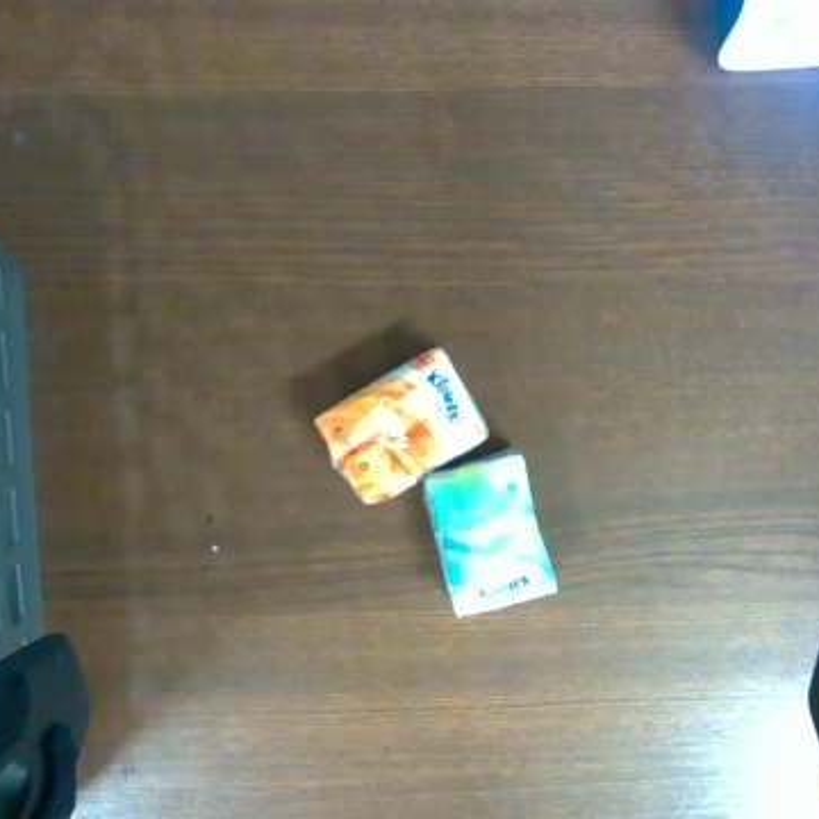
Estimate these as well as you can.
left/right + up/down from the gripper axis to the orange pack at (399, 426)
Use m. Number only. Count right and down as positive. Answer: (-0.028, 0.099)
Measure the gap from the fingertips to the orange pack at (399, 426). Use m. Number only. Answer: 0.281
